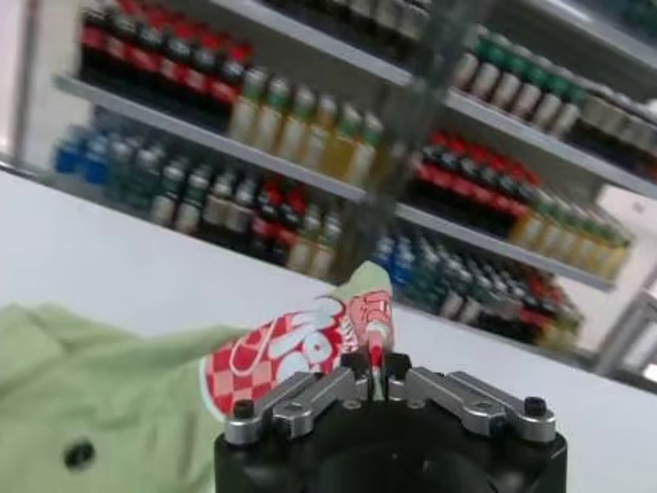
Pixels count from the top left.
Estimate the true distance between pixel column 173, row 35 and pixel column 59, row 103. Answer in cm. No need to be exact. 53 cm
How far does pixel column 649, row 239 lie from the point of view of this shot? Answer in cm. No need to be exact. 147 cm
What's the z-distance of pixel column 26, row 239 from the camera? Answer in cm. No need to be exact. 43 cm
